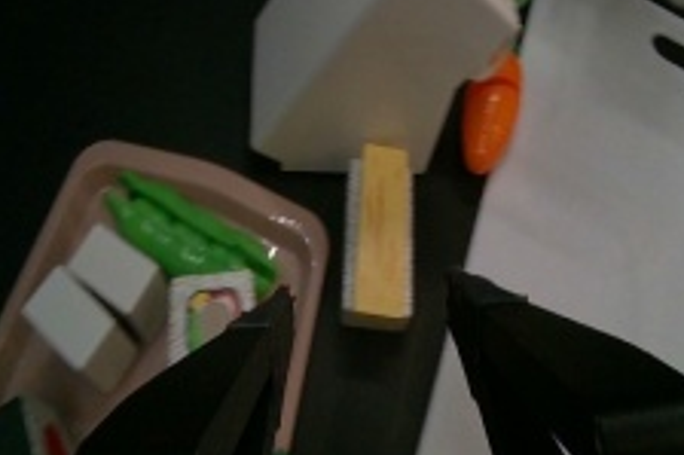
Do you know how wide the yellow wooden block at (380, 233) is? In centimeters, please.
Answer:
3.5 cm
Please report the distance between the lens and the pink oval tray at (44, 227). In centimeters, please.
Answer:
25.4 cm
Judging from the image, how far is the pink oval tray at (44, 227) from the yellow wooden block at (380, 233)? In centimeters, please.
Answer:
18.1 cm
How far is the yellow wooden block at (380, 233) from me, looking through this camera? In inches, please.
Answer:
10.4 in
